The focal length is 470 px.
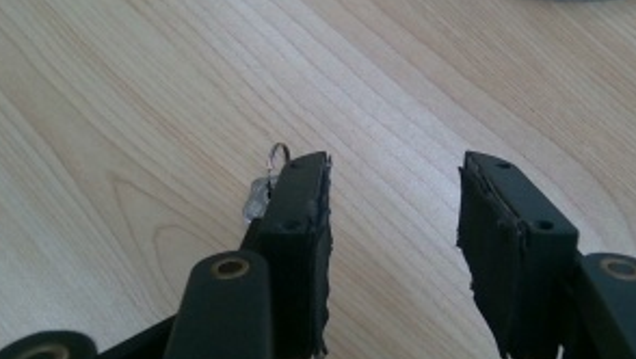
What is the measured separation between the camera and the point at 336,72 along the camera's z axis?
0.653ft

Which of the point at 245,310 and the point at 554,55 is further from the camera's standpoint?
the point at 554,55

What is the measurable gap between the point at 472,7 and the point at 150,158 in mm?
152

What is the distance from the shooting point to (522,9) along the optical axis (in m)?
0.20

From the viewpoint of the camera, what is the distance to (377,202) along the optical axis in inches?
7.31

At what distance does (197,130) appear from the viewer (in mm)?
200

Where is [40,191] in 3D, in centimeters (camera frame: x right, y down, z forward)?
(-11.3, 0.5, 20.1)

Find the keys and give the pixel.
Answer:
[265,189]

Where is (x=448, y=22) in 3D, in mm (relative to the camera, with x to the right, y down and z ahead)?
(57, -68, 199)

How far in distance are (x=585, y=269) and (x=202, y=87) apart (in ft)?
0.56

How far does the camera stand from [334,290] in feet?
0.59

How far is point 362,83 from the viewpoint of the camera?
19.7 cm

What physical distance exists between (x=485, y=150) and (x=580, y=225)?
0.153 ft

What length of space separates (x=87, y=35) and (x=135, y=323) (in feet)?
0.41

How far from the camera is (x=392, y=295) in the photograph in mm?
178

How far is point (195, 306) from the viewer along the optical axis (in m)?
0.07

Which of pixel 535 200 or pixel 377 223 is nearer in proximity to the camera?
pixel 535 200
